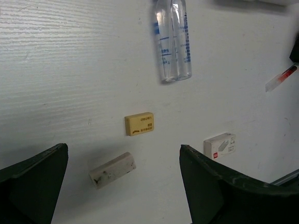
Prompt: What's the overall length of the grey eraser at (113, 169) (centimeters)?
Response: 5.4

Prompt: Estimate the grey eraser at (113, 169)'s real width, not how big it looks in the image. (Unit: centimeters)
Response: 2.2

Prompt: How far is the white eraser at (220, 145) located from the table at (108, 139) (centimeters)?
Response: 18.0

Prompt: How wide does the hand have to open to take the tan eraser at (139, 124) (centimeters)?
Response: 2.3

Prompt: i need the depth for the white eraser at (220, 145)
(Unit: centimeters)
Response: 30.8

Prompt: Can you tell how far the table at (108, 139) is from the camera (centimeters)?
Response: 23.3

